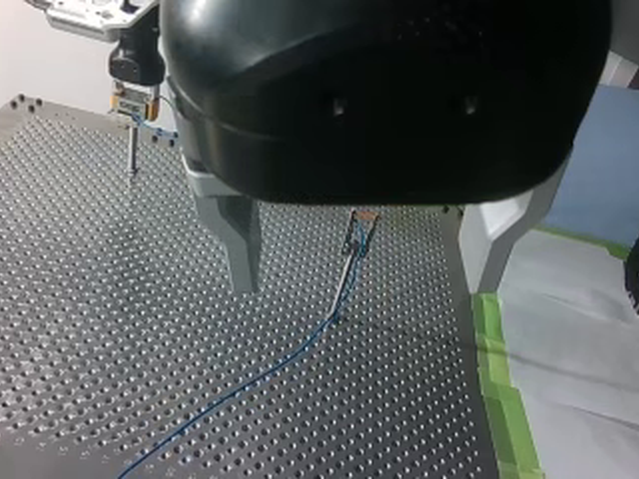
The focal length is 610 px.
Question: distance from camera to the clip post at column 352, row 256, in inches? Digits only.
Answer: 28.7

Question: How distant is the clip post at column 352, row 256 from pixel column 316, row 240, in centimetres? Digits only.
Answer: 19.9

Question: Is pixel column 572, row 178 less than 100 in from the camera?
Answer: Yes

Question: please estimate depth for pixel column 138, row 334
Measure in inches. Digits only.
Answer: 27.1

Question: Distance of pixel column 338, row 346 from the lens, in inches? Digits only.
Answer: 29.4

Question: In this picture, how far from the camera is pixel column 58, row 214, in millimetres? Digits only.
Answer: 831

